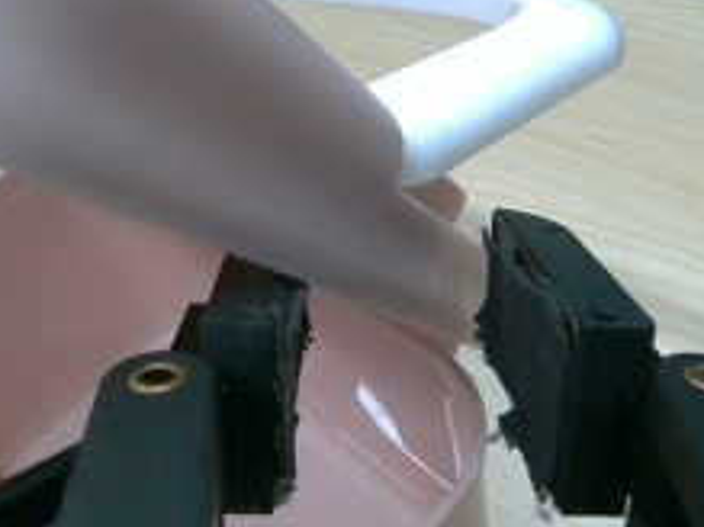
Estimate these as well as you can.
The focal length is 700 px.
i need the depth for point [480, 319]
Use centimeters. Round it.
10cm
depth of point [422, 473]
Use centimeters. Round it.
28cm
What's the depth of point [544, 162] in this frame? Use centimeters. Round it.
39cm
